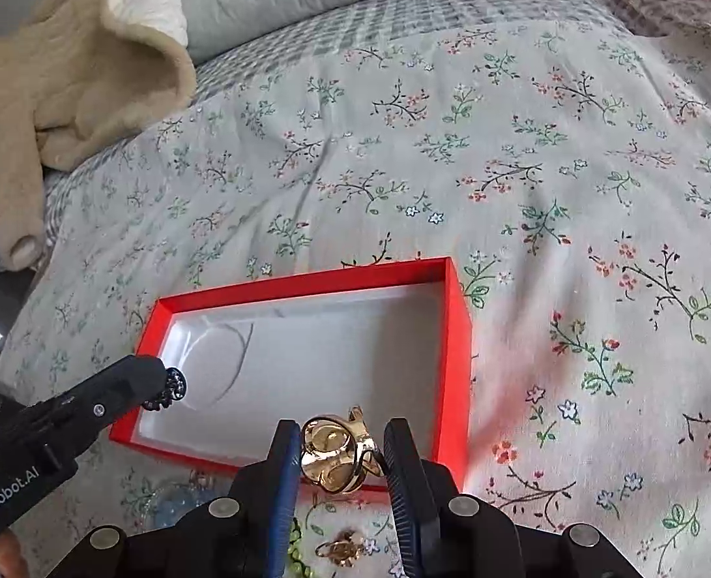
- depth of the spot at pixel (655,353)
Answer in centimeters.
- The depth is 15.4 centimeters.
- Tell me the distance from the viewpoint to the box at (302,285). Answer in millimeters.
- That's 191 millimeters.
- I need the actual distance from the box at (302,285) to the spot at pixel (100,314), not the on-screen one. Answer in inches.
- Around 11.2 inches, point to point.
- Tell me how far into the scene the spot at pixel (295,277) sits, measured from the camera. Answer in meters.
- Looks like 0.188 meters.
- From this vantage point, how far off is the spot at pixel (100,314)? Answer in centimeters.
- Roughly 35.0 centimeters.
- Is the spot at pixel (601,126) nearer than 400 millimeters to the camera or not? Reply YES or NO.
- YES.
